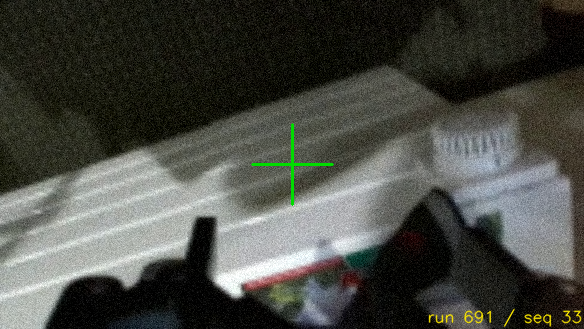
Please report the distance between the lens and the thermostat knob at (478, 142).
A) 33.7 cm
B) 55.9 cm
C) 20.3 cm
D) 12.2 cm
A

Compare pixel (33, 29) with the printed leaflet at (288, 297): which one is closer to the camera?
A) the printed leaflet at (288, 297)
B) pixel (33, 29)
A

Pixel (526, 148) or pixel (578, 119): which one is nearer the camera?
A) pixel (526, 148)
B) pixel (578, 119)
A

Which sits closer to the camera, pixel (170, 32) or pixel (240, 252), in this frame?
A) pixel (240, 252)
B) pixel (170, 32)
A

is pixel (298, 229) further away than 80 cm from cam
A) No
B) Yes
A

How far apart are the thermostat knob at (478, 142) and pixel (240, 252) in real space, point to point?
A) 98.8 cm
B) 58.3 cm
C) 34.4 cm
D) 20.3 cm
D

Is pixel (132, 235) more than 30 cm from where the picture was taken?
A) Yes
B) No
A

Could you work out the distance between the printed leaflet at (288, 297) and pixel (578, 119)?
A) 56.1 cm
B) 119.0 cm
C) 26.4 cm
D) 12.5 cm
A

